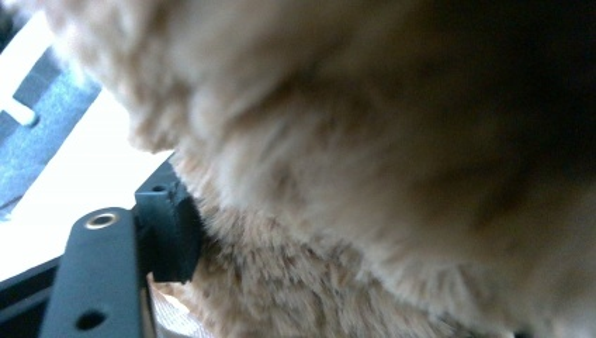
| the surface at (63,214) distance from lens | 0.34 m |
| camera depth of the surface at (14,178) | 1.25 m |
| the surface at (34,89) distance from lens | 1.42 m |
